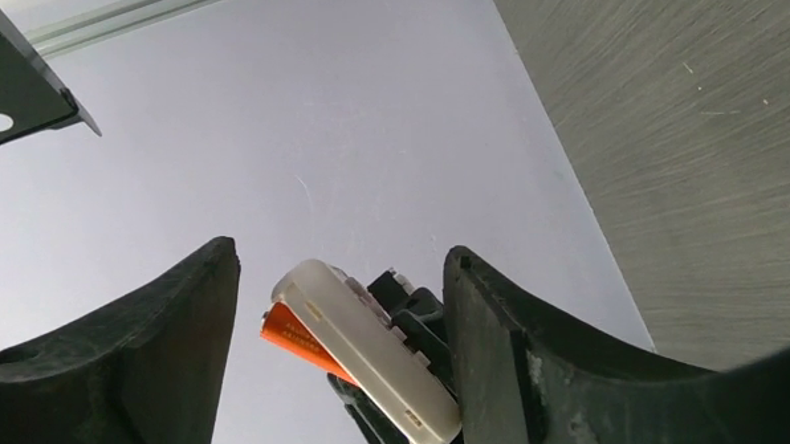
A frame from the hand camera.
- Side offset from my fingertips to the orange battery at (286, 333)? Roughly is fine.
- left by 13 mm
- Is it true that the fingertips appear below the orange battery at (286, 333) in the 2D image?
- no
